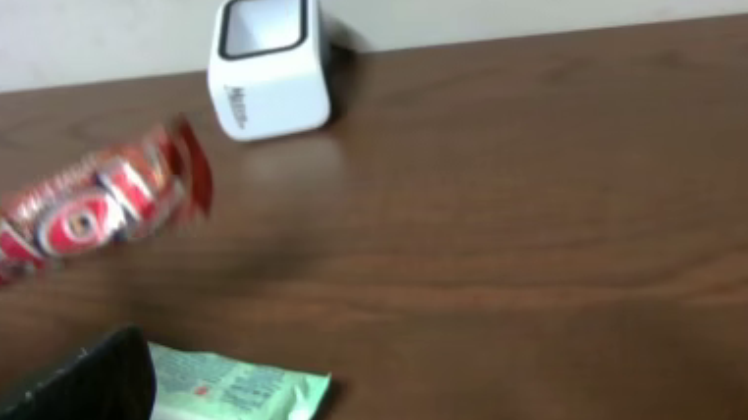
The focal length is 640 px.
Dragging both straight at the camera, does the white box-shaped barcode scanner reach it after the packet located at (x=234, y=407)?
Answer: yes
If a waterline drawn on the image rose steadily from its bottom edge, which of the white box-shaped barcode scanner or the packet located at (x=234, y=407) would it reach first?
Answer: the packet
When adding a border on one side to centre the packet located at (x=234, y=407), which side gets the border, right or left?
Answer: left
